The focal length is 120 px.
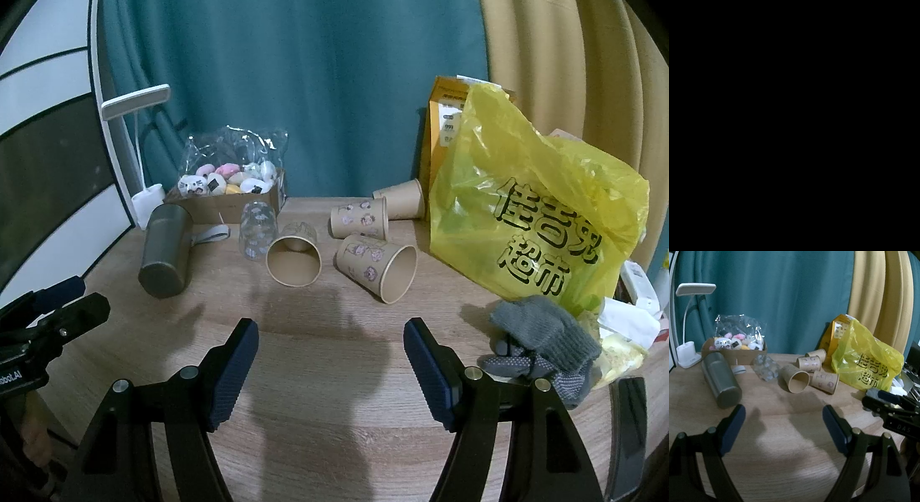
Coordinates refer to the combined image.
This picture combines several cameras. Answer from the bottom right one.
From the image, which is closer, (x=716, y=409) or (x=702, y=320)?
(x=716, y=409)

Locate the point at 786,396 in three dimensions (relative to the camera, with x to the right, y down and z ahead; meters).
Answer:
(-0.024, 0.059, 0.343)

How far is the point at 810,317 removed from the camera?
1.591 ft

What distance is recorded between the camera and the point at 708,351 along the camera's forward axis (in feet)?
1.087

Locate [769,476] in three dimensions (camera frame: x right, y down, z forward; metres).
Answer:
(-0.040, 0.182, 0.156)

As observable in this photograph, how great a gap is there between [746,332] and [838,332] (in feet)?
1.324

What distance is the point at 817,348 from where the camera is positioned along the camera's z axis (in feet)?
1.989

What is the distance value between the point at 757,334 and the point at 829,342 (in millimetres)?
322

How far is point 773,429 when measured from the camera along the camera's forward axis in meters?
0.246

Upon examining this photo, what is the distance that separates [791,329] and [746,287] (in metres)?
0.288

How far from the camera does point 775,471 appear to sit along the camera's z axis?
0.166m

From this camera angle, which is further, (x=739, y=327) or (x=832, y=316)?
(x=832, y=316)

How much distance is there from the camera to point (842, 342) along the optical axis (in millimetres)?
442

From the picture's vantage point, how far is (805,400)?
1.130 ft

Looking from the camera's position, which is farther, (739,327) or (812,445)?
(739,327)

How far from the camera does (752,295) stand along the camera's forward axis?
0.373m

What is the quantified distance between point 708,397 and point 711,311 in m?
0.351

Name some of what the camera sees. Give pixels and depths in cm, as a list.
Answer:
- white desk lamp [686,353]: 32.2 cm
- grey steel flask [720,379]: 23.1 cm
